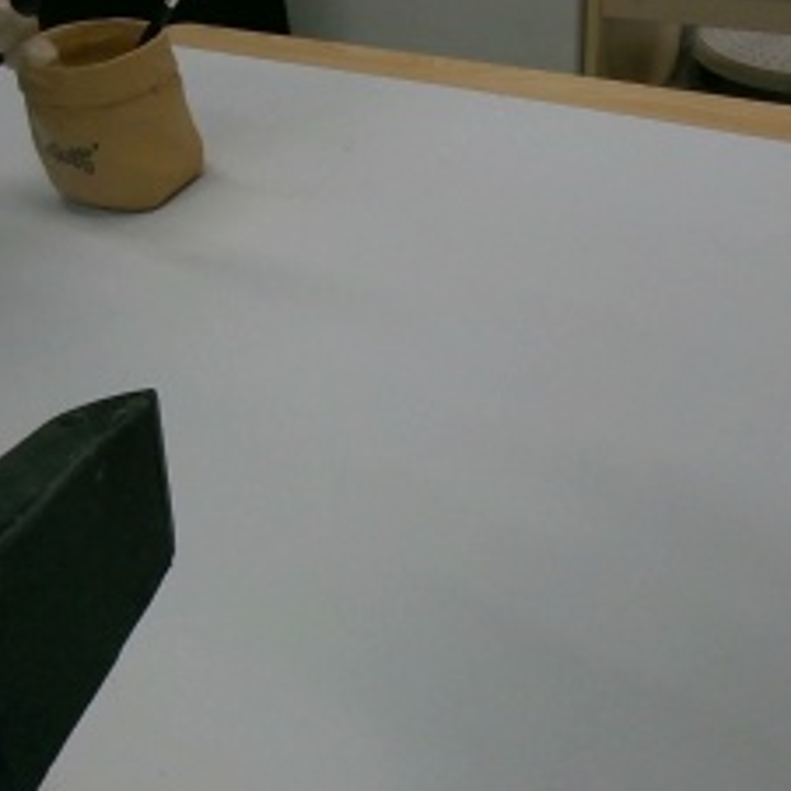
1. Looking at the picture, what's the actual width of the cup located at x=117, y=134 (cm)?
7.6 cm
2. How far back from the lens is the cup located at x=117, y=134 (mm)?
369 mm
